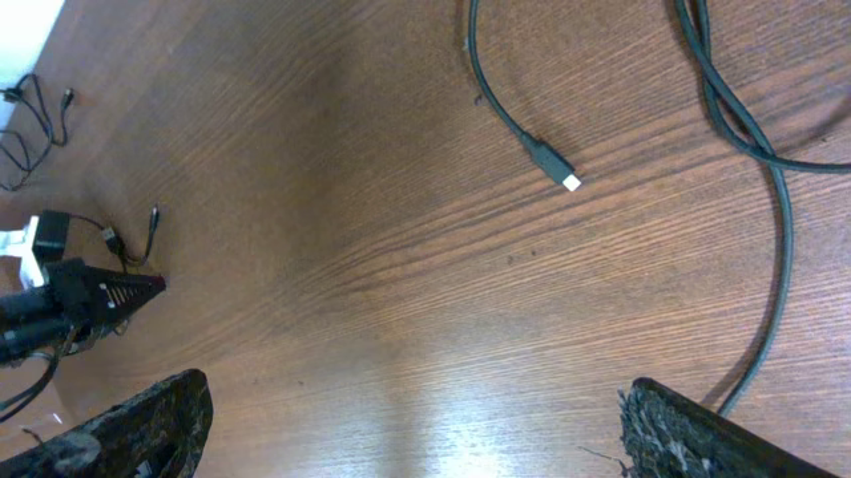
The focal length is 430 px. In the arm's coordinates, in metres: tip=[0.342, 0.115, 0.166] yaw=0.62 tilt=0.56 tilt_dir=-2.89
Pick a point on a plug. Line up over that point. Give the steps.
Plug: at (548, 158)
Going straight down, the gripper lands at: (582, 239)
Gap right in the picture ≈ -0.020 m
Gap up in the picture ≈ 0.044 m
Picture right, in the arm's axes = (cos(yaw), sin(yaw)) = (cos(0.62), sin(0.62)) = (0.814, 0.581)
Picture up, in the arm's axes = (-sin(yaw), cos(yaw)) = (-0.581, 0.814)
Move = gap right · picture right + gap up · picture up = -0.020 · (0.814, 0.581) + 0.044 · (-0.581, 0.814) = (-0.042, 0.024) m
New position = tip + move = (0.342, 0.115) + (-0.042, 0.024) = (0.300, 0.139) m
Distance to move = √((-0.042)² + 0.024²) = 0.048 m
Lined up before moving (within 0.02 m)? 0.048 ≥ 0.02, so no
